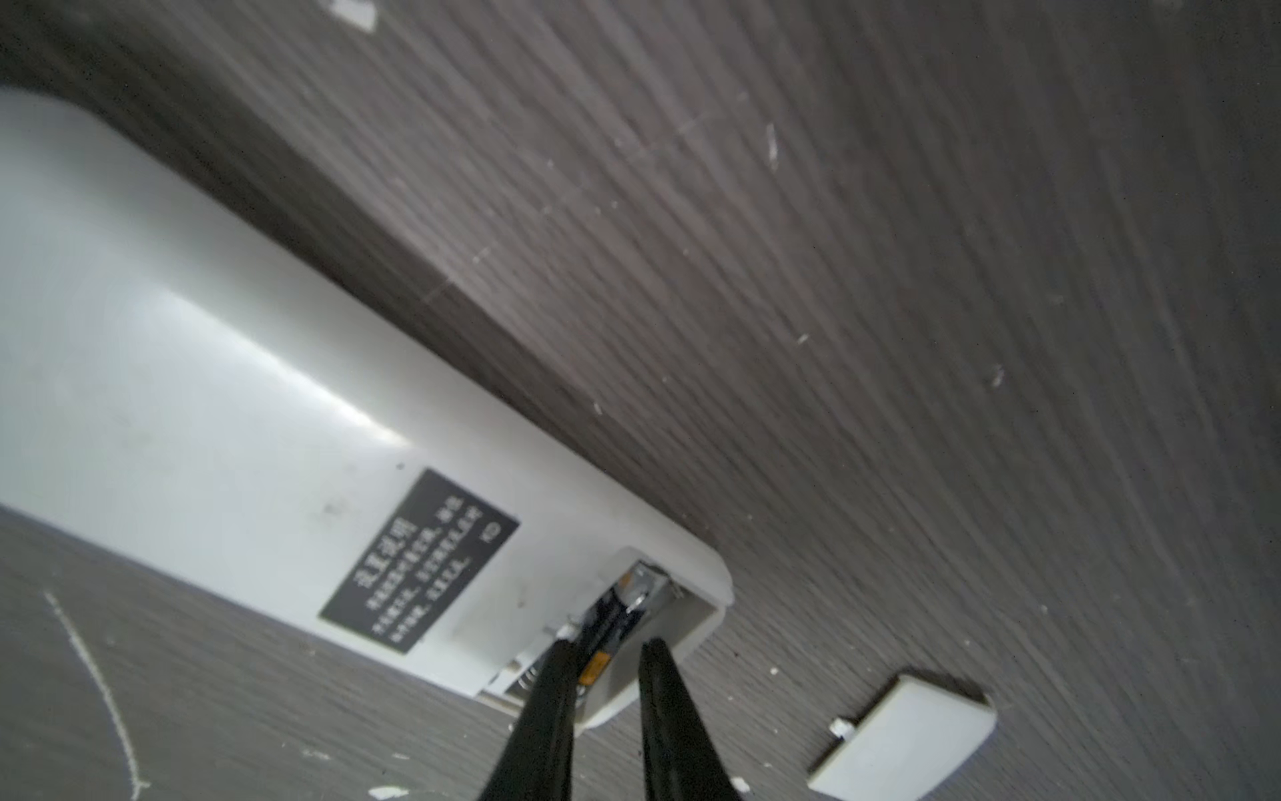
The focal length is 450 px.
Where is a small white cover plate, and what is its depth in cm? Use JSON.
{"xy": [927, 727], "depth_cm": 12.3}
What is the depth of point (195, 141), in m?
0.066
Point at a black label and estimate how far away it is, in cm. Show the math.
Pixel: (442, 535)
Endpoints: (376, 537), (456, 597)
Apparent span = √((456 - 376)² + (597 - 537)²) = 100 px
Real span ≈ 1.7 cm
Distance from the camera = focal length · real span / apparent span = 450 · 1.7 / 100 = 7.7 cm
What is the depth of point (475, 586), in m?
0.078
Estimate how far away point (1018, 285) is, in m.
0.079
